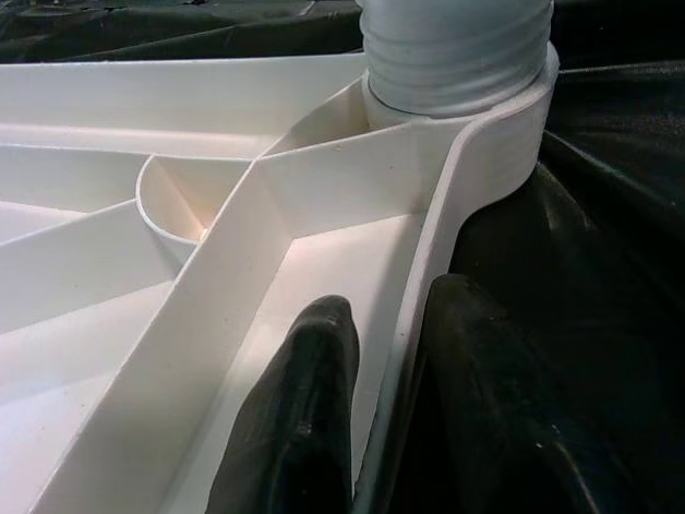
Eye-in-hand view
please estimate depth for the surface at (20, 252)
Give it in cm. 15.9 cm
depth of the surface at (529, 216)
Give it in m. 0.138 m
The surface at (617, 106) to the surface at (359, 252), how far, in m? 0.106 m
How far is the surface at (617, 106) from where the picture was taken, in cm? 15.6 cm
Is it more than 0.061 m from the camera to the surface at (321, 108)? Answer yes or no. yes
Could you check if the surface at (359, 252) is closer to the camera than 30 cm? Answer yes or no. yes
